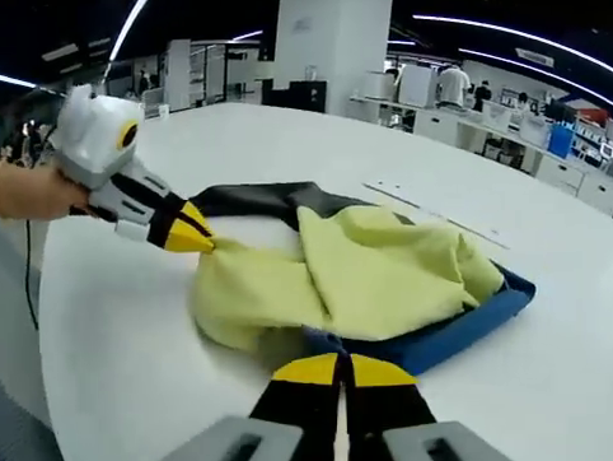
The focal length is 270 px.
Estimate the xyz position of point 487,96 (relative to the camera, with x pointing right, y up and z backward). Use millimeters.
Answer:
(3664, 2831, -4106)

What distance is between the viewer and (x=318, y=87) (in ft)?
8.048

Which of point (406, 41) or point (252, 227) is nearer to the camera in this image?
point (252, 227)

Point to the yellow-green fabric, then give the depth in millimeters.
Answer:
[359,274], 247 millimeters

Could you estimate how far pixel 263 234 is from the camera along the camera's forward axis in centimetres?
34.6

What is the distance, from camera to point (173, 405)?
153 millimetres

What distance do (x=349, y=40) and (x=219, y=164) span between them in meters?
2.657

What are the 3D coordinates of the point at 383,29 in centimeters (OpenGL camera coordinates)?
(87.3, 250.5, -255.0)

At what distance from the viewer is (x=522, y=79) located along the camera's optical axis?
3801 millimetres

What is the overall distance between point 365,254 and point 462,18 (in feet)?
17.358

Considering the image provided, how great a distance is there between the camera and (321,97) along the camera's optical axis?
2.516 meters

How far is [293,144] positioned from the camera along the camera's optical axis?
2.368 feet

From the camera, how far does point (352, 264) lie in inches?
10.25

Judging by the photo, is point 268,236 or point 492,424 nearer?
point 492,424

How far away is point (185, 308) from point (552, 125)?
251.2 centimetres

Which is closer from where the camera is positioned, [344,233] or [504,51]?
[344,233]

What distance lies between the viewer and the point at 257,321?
18.7cm

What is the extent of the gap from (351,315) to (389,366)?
0.104 m
